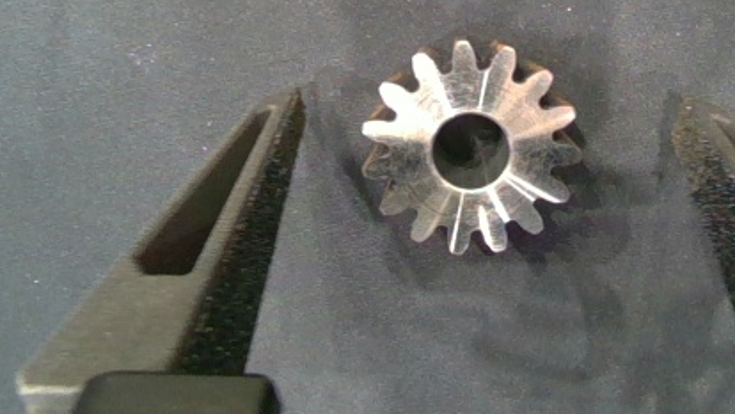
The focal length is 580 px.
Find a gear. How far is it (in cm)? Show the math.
Pixel: (473, 143)
Edges: (375, 147), (577, 147)
Size in pixels = 577 − 375 = 202 px
Real size ≈ 3.9 cm
Distance = focal length × real size ÷ size in pixels = 580 × 3.9 ÷ 202 = 11.2 cm
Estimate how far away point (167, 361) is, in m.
0.07
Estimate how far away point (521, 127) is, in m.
0.11
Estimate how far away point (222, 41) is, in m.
0.13
